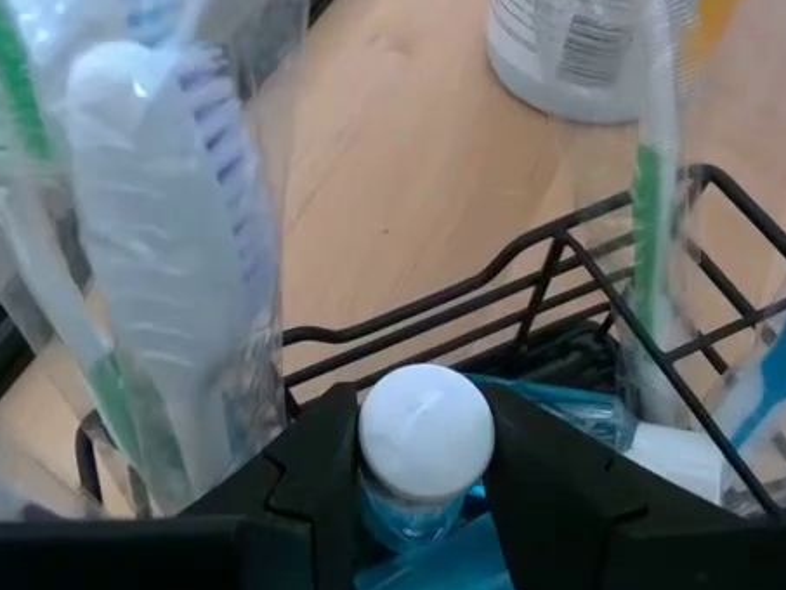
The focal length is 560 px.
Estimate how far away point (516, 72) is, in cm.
26.4
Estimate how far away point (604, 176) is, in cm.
24.9
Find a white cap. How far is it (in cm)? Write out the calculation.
Location: (427, 434)
Opposite edges: (426, 365), (426, 500)
Size in pixels = 500 - 365 = 135 px
Physical size ~ 2.1 cm
Depth = focal length * physical size / size in pixels = 560 * 2.1 / 135 = 8.7 cm
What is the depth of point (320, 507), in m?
0.064
